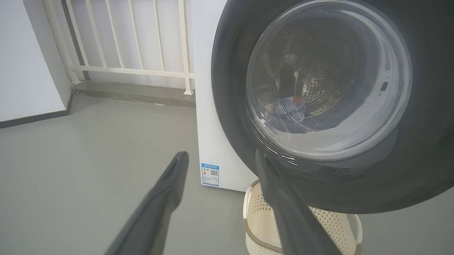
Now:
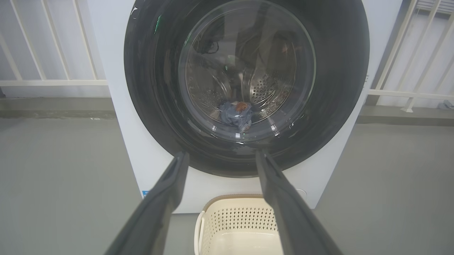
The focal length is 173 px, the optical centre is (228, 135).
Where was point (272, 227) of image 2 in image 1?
hidden
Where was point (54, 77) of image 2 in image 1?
[130, 66]
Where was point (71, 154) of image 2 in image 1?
[140, 130]
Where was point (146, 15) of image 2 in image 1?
[235, 23]
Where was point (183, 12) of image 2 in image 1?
[263, 20]
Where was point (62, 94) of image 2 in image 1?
[135, 81]
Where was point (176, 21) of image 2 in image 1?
[256, 27]
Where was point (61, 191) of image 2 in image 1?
[134, 157]
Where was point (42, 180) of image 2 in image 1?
[120, 147]
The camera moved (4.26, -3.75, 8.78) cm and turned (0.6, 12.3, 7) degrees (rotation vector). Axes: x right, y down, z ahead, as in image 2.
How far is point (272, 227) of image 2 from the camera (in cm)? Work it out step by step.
Match in image 1: hidden, so can't triangulate
Depth ≈ 56.5 cm
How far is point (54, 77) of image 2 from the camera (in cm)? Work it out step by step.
Match in image 1: (130, 66)
Lens distortion: too large to triangulate
Depth ≈ 112.5 cm
